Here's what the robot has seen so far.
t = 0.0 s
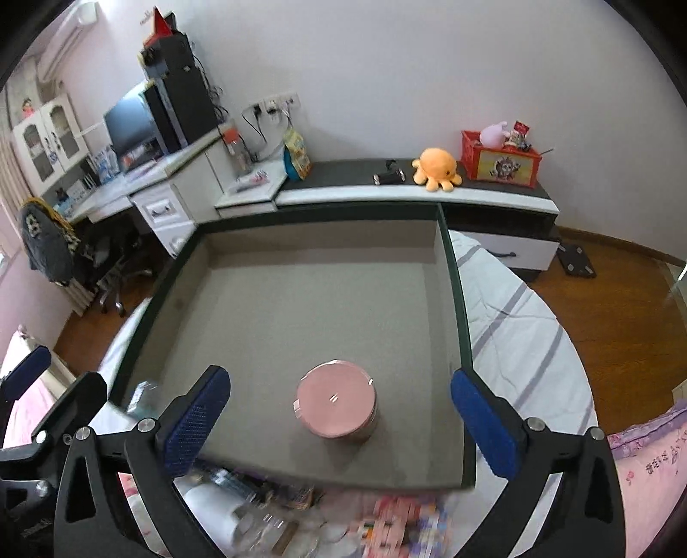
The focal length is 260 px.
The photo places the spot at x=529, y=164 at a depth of 30.6 in.
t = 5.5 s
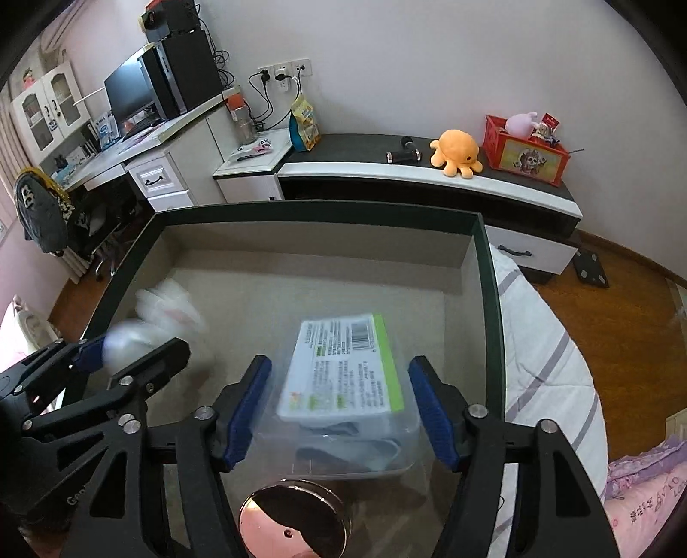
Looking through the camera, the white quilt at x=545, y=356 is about 5.5 in away.
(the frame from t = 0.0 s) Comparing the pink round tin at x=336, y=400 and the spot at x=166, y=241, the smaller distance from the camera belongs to the pink round tin at x=336, y=400.
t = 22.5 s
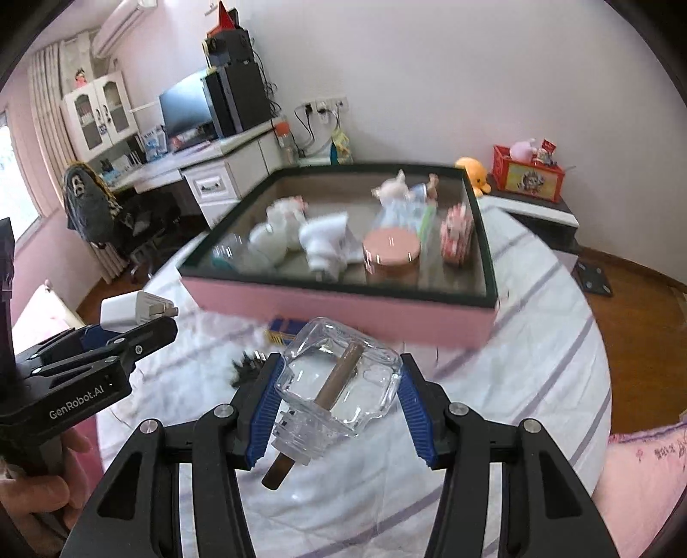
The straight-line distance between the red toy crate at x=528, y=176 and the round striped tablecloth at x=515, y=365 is 44.0 in.
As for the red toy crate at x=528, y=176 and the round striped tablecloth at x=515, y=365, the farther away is the red toy crate.
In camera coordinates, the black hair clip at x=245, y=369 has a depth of 7.9 in.
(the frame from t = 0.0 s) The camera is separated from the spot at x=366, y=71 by 31.9 in.
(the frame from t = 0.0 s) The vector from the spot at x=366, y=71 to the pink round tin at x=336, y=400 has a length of 47.5 in.
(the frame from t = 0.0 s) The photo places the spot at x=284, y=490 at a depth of 5.6 in.
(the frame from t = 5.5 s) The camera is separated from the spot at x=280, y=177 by 35.9 in.
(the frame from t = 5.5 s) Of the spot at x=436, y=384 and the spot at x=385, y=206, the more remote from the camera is the spot at x=385, y=206.
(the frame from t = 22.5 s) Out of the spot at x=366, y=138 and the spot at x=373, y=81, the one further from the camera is the spot at x=366, y=138.
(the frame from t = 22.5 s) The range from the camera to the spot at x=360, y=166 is 13.2 in.
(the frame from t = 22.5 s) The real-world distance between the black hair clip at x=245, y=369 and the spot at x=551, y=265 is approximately 12.9 in.
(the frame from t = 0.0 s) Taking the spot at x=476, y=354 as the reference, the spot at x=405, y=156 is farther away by 36.1 in.
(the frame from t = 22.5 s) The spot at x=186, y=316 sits 10.1 in from the camera.
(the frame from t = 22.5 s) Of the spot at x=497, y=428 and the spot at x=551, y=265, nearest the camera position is the spot at x=497, y=428.
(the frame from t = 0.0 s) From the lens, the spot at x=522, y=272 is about 39.8 in away.
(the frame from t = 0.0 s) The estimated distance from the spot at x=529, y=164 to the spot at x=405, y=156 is 22.9 in.
